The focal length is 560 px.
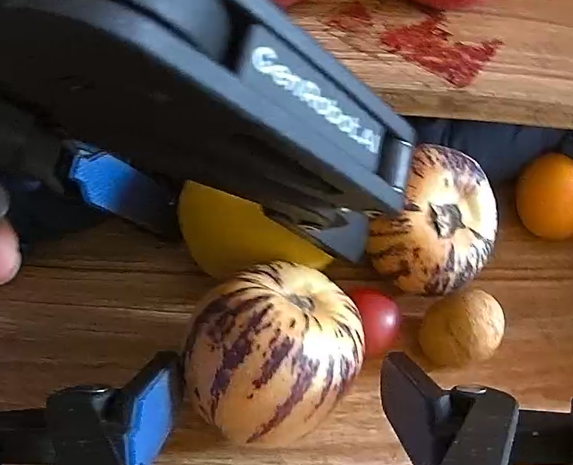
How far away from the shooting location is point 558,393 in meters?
0.182

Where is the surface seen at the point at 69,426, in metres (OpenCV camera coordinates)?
(-0.034, 0.030, 0.080)

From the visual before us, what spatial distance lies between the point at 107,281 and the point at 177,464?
77mm

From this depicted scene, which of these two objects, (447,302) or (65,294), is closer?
(447,302)

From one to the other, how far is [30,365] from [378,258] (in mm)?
129

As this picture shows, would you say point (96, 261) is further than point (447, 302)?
Yes

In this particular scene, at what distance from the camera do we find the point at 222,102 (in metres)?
0.075

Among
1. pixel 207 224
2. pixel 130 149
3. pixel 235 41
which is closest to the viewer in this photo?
pixel 235 41

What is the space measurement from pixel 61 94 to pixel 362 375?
0.142m

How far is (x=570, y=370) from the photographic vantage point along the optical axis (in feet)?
0.616

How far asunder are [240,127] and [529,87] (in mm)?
142

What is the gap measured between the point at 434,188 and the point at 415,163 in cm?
1.1

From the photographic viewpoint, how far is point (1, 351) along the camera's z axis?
0.186 m

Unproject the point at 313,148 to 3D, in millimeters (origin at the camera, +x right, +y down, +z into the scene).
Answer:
(4, -13, 89)

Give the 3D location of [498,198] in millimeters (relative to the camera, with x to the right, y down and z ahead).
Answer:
(93, -15, 236)

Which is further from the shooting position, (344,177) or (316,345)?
(316,345)

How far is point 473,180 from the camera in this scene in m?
0.186

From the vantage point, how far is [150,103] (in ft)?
0.260

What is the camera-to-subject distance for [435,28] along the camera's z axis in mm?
203

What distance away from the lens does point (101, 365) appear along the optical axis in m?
0.186

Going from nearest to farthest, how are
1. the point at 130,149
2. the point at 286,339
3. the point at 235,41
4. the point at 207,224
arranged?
the point at 235,41
the point at 130,149
the point at 286,339
the point at 207,224

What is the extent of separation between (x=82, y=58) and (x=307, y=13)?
154mm

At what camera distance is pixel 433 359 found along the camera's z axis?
185 mm
